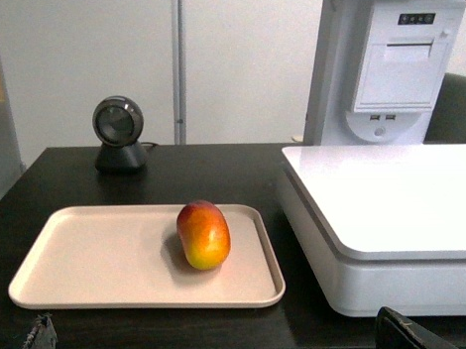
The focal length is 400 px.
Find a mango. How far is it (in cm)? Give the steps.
Location: (204, 234)
Edges: (180, 243), (228, 228)
Apparent size = sqrt((228 - 180)^2 + (243 - 228)^2) = 50 px
True size: about 5.9 cm
Depth = focal length * true size / apparent size = 400 * 5.9 / 50 = 47.2 cm
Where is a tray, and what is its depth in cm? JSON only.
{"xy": [99, 263], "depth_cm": 49.4}
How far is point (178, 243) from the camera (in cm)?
52.7
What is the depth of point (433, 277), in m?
0.358
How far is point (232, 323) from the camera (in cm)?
40.2
